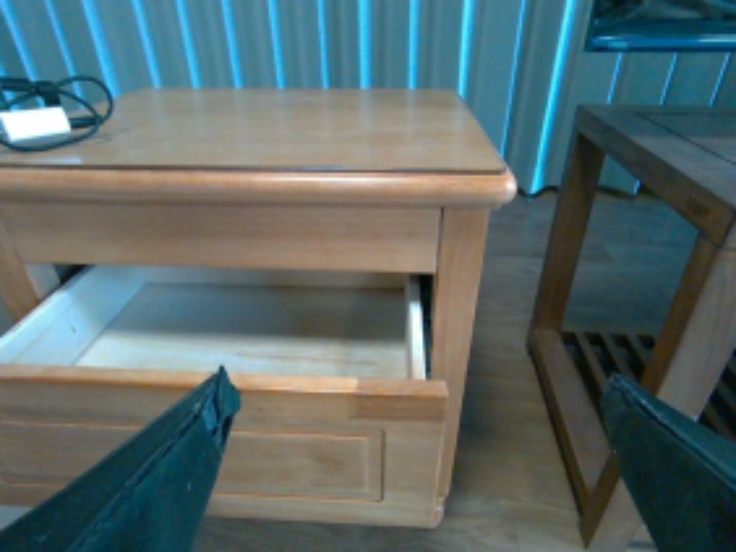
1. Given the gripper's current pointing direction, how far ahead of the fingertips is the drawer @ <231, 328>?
The drawer @ <231, 328>: 33.3 centimeters.
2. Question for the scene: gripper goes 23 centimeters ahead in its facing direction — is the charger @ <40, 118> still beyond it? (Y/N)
Y
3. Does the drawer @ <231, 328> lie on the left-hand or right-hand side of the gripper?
Should be left.
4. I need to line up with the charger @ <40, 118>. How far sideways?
My estimate is 28.3 centimeters to the left.
